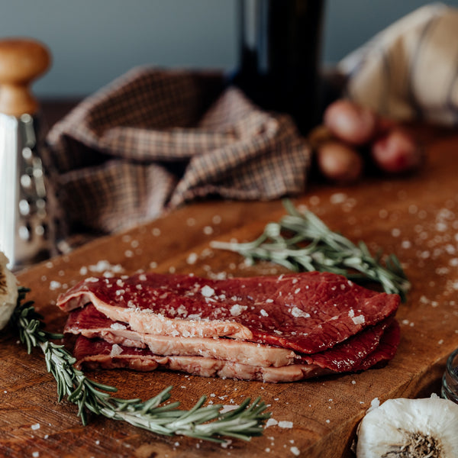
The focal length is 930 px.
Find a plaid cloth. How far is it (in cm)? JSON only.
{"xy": [169, 149], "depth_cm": 72.5}
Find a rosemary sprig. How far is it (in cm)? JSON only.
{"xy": [133, 408], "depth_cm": 44.3}
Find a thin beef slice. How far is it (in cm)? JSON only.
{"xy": [238, 306], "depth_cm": 50.6}
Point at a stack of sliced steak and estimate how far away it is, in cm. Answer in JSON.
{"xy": [231, 324], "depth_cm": 47.9}
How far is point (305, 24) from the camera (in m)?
0.753
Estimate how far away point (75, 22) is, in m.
1.002
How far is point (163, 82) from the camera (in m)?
0.786
